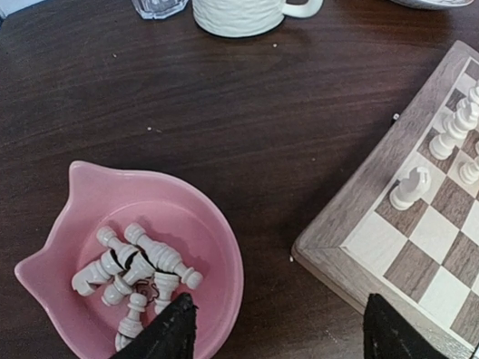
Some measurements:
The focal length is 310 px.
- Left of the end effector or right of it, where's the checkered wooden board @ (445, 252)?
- right
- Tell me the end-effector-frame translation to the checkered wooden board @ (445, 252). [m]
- 0.110 metres to the right, then 0.046 metres down, then 0.070 metres forward
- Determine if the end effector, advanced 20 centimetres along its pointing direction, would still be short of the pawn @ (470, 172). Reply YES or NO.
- NO
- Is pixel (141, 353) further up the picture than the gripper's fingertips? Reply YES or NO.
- NO
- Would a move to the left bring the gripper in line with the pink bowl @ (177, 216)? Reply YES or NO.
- YES
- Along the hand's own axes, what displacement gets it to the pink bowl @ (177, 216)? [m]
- 0.070 metres to the left, then 0.033 metres down, then 0.096 metres forward
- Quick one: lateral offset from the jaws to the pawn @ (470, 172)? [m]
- 0.139 metres to the right
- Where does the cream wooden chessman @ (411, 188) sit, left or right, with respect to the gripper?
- right
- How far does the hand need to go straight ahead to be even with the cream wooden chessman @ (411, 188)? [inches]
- roughly 3.2 inches
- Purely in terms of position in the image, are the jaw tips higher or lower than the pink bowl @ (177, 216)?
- lower
